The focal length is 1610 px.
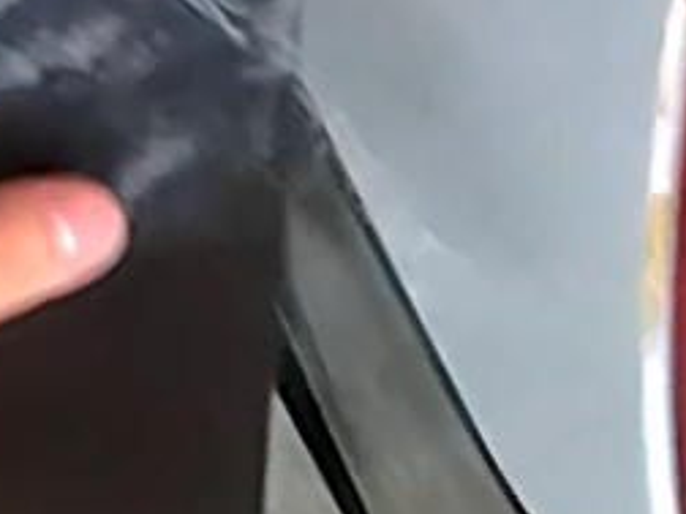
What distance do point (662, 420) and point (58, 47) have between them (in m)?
0.142

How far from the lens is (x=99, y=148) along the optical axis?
0.300m

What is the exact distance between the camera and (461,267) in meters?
0.405

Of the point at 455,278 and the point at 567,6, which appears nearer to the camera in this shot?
the point at 567,6

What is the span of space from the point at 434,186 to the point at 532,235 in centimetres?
3.0

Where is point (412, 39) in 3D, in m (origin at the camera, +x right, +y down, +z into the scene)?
(0.016, -0.052, 0.385)

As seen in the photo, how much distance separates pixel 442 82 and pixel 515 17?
34mm

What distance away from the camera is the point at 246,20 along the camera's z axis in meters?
0.311

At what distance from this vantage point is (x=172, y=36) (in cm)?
30.7

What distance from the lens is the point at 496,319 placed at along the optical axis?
403 mm

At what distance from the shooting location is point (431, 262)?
41.3cm

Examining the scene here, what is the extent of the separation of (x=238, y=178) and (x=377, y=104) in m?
0.108

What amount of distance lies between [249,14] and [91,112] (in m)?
0.037

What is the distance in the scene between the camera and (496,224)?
39.2 cm

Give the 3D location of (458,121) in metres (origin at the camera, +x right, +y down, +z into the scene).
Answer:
(0.027, -0.032, 0.387)

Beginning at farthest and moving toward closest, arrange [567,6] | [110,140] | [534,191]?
[534,191] > [567,6] > [110,140]

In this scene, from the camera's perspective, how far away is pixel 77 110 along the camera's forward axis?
30.2cm

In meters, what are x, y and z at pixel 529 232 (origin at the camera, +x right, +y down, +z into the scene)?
(0.044, -0.006, 0.386)

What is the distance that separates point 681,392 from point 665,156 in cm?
5.1

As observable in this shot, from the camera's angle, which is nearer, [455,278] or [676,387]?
[676,387]

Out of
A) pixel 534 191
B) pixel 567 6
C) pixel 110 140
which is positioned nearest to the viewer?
pixel 110 140

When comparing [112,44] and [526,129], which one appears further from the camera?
[526,129]

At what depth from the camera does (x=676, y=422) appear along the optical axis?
1.086 feet
